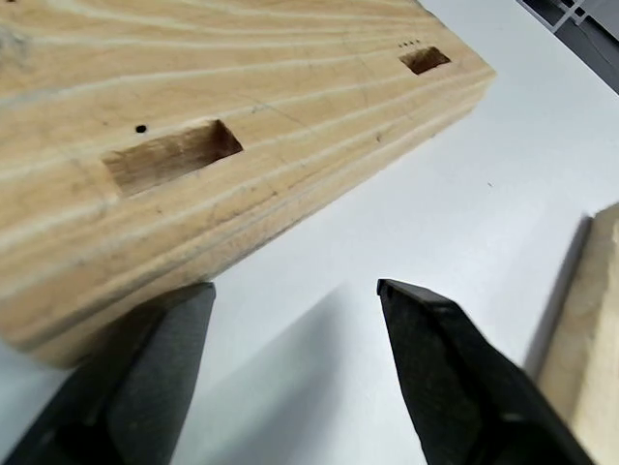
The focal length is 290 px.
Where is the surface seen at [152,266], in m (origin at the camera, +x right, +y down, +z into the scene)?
(-0.039, 0.003, 0.075)

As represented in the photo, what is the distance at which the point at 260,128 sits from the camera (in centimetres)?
10.2

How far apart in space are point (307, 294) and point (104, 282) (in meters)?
0.068

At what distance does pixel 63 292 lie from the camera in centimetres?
6.5

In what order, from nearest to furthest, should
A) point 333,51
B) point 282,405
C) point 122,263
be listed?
point 122,263 < point 282,405 < point 333,51

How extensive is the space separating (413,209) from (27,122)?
0.500 ft

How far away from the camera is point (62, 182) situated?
71 mm

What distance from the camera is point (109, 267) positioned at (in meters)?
0.070

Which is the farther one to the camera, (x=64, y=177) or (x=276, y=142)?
(x=276, y=142)

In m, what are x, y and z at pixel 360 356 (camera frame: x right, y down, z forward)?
(0.020, 0.039, 0.112)

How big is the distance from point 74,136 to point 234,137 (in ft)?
0.140

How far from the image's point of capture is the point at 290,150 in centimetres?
10.3

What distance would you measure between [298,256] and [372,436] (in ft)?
0.231

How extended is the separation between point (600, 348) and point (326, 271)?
119 mm

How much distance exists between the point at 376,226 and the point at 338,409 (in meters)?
0.083

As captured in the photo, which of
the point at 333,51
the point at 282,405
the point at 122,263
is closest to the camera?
the point at 122,263

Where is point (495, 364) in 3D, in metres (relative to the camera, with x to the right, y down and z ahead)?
(0.037, 0.021, 0.057)

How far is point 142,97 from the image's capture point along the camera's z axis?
0.293 feet

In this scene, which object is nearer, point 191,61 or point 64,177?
point 64,177

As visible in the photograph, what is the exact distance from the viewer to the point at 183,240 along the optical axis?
78 millimetres

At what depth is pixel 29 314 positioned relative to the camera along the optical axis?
0.062 meters

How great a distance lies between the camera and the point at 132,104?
0.087 metres
